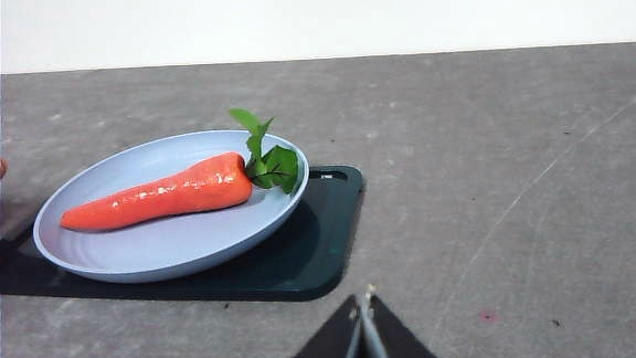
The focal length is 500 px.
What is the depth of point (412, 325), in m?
0.290
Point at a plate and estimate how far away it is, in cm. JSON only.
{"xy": [170, 246], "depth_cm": 36.0}
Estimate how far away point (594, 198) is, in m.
0.380
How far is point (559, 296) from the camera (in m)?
0.298
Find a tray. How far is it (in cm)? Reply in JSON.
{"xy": [298, 263], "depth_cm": 33.7}
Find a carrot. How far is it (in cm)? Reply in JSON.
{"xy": [216, 182], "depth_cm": 37.4}
